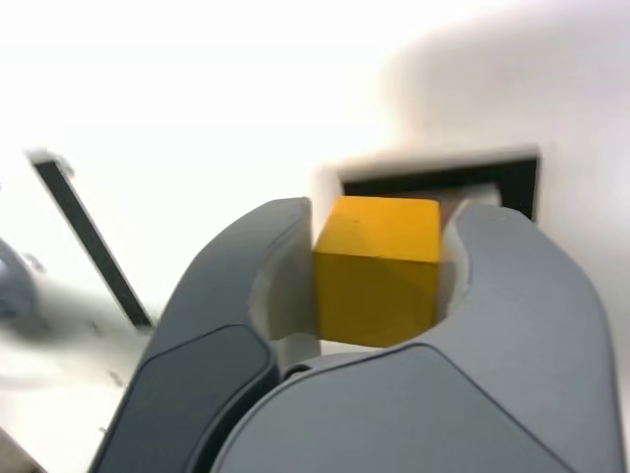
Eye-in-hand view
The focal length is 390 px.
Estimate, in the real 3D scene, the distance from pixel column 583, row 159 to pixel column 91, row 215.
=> approx 28.5 cm
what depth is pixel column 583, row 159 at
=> I'd say 17.9 cm.
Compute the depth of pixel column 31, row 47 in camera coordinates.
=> Its depth is about 19.9 cm.
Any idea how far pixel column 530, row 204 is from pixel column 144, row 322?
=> About 28.1 cm.
